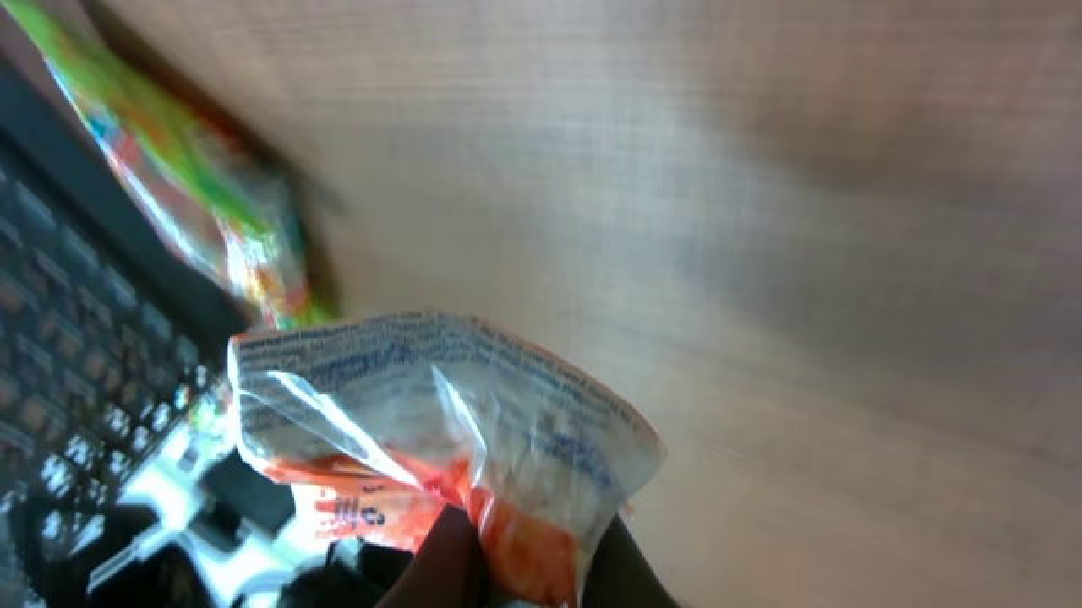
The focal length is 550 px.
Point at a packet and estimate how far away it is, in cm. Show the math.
Pixel: (411, 412)
Opposite edges: (229, 374), (626, 498)
Size in pixels = √((626 - 229)² + (498 - 374)²) = 416 px
Physical size ≈ 6.4 cm
Distance = focal length × physical size / size in pixels = 550 × 6.4 / 416 = 8.5 cm
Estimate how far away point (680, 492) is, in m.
0.23
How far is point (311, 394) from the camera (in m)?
0.09
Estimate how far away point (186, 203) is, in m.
0.25
